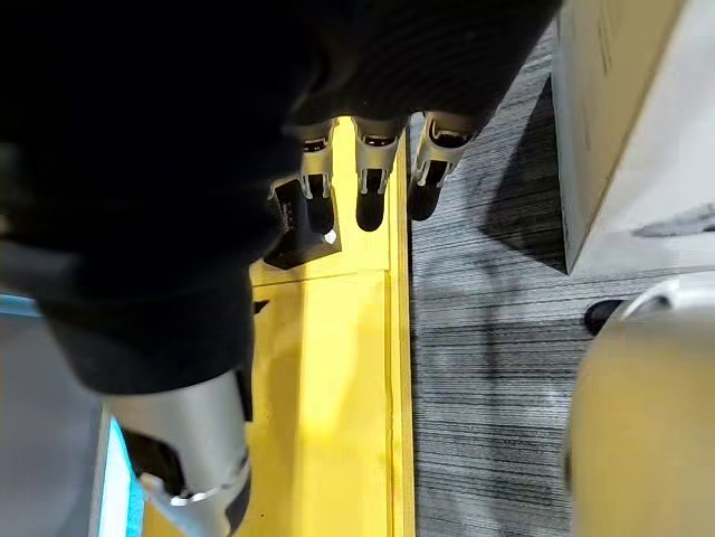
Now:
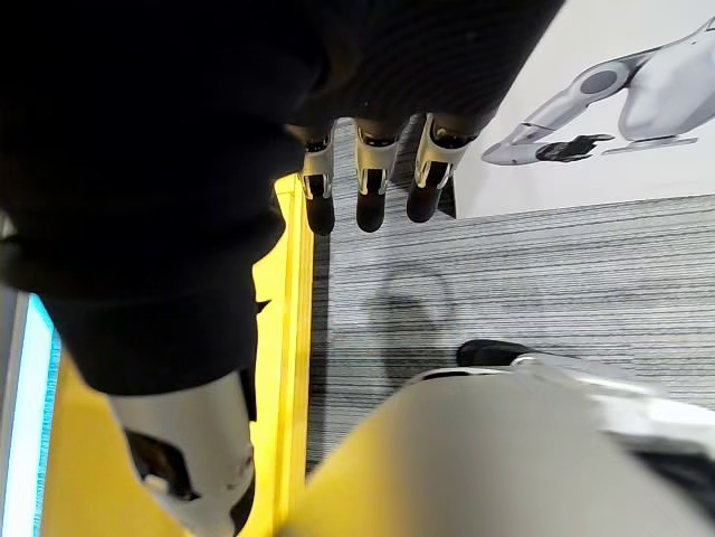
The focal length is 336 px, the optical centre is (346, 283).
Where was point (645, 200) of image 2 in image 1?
out of view
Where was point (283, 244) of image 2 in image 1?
[380, 325]
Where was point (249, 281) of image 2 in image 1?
on the gripper
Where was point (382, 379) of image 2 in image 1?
[487, 462]
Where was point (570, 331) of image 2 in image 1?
out of view
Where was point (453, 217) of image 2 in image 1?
[566, 274]
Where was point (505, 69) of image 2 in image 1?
on the gripper
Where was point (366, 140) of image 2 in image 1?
on the gripper
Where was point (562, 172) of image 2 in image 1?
out of view
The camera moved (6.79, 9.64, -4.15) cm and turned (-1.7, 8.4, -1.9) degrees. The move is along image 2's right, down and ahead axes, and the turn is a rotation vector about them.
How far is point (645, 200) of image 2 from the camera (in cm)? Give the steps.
Match in image 1: out of view, so can't triangulate
Depth by eye: about 48.9 cm
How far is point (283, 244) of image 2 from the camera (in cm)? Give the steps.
Match in image 1: (380, 325)
Lens distortion: small
Without the rotation = (380, 325) rotated by (1.7, -8.4, 1.9) degrees = (329, 315)
Disparity in y = 315 - 244 = 71 px
Pixels from centre = 315 - 283 = 32 px
Depth = (focal length * move down - pixels from centre * move ahead) / disparity = (336 * 9.64 - 32 * (-4.15)) / 71 = (3239.04 - (-132.8)) / 71 = 3371.84 / 71 = 47.5 cm
